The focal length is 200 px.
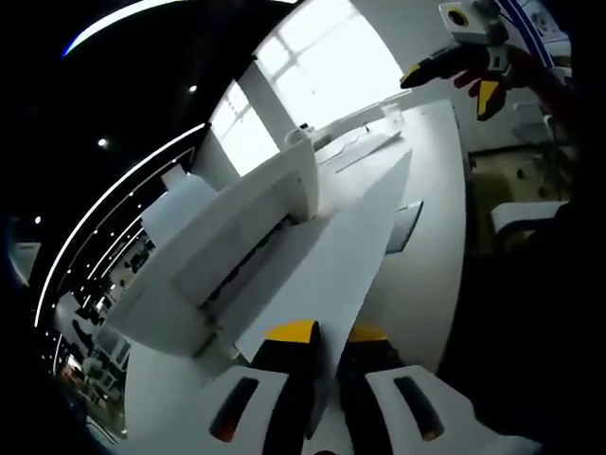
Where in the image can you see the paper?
(331,256)

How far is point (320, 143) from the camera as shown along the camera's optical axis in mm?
2412

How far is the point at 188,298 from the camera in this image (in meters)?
0.23

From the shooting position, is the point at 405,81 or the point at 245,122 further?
the point at 245,122

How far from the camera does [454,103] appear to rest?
138.3 centimetres

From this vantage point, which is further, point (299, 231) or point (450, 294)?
point (299, 231)

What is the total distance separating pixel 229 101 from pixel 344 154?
360.9 cm

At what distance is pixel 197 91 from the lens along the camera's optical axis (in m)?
2.50

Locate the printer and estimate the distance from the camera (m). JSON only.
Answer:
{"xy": [227, 246], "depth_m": 0.286}

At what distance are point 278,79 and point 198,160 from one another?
446.4 cm

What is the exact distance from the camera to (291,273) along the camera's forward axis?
0.819ft

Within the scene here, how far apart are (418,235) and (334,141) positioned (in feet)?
5.08

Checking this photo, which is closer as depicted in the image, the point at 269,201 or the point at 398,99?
the point at 269,201

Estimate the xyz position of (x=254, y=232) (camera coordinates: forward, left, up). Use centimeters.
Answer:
(32.9, 11.4, -0.7)

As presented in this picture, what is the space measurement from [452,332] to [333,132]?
2.78 metres

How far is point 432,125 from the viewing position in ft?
1.87

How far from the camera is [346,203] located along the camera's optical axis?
39.3cm

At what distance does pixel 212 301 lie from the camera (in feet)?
0.92

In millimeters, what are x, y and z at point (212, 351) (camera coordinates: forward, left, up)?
(216, 157, -176)
